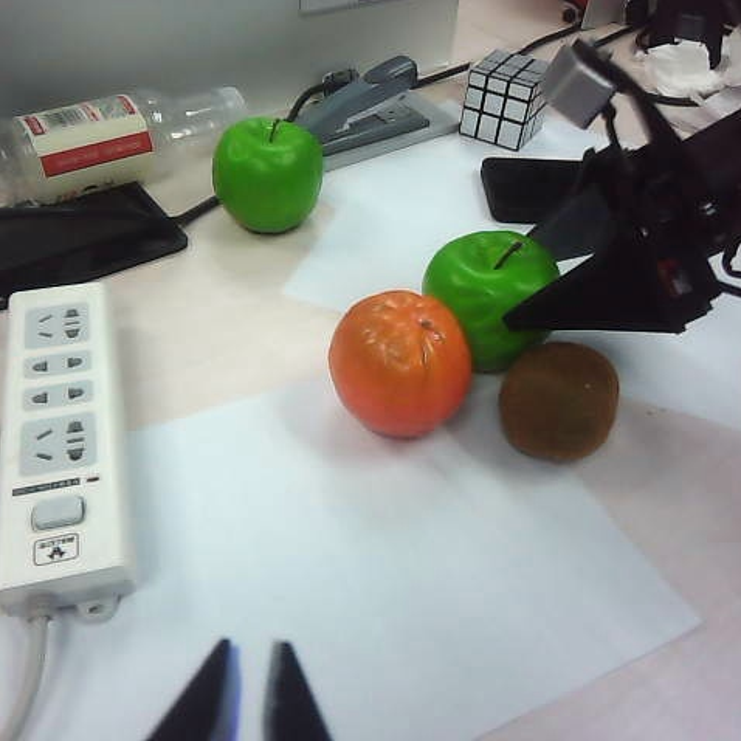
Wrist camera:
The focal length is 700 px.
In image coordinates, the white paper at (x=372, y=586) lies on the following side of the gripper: right.
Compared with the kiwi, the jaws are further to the left in the image.
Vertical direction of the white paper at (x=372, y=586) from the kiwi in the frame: down
